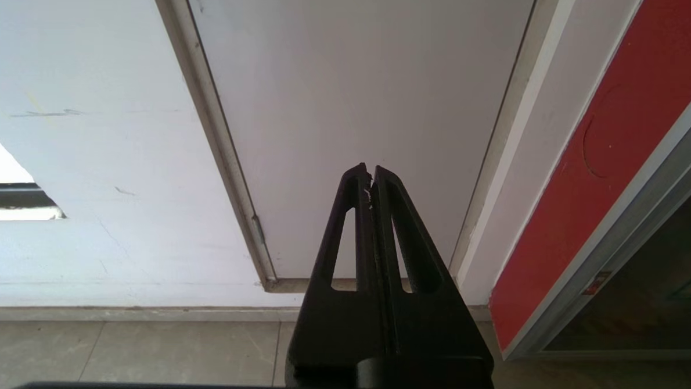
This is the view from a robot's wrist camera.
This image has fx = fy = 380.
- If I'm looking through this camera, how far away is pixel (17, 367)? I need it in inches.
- It's about 45.4 inches away.
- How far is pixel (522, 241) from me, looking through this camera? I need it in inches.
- Roughly 34.1 inches from the viewpoint.
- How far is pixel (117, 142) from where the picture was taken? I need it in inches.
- 27.0 inches, roughly.
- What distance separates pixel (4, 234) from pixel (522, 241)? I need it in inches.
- About 49.4 inches, straight-line.
